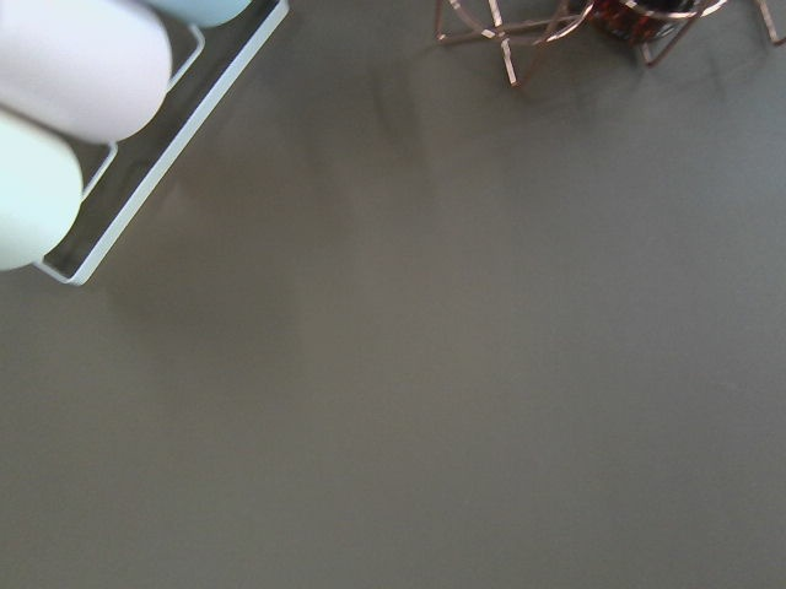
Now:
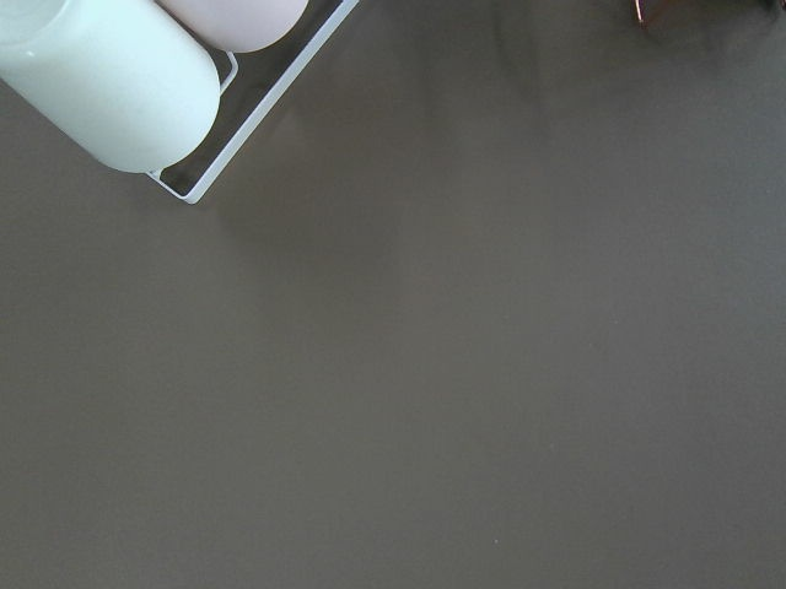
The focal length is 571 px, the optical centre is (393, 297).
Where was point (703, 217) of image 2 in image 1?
[506, 342]
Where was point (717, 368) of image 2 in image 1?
[533, 485]
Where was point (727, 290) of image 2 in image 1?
[535, 409]
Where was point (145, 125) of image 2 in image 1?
out of view
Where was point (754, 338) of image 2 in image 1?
[564, 452]
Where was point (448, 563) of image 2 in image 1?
out of view
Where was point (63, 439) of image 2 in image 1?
out of view
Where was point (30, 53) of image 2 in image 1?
out of view
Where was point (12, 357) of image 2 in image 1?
out of view
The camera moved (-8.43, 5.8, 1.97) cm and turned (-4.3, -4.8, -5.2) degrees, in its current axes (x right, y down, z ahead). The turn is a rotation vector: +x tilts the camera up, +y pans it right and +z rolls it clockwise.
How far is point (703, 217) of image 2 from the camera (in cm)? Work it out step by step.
Match in image 1: (506, 342)
Lens distortion: small
Corrected for the turn = (506, 342) rotated by (4.3, 4.8, 5.2) degrees = (553, 312)
Parallax in x = 553 - 703 = -150 px
Pixels from centre = 553 - 393 = 160 px
Depth = (focal length · move right - pixels from centre · move ahead) / parallax = (571 · (-8.43) - 160 · 1.97) / (-150) = (-4813.53 - 315.2) / (-150) = -5128.73 / (-150) = 34.2 cm
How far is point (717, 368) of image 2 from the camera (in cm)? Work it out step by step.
Match in image 1: (533, 485)
Lens distortion: small
Corrected for the turn = (533, 485) rotated by (4.3, 4.8, 5.2) degrees = (565, 456)
Parallax in x = 565 - 717 = -152 px
Pixels from centre = 565 - 393 = 172 px
Depth = (focal length · move right - pixels from centre · move ahead) / parallax = (571 · (-8.43) - 172 · 1.97) / (-152) = (-4813.53 - 338.84) / (-152) = -5152.37 / (-152) = 33.9 cm
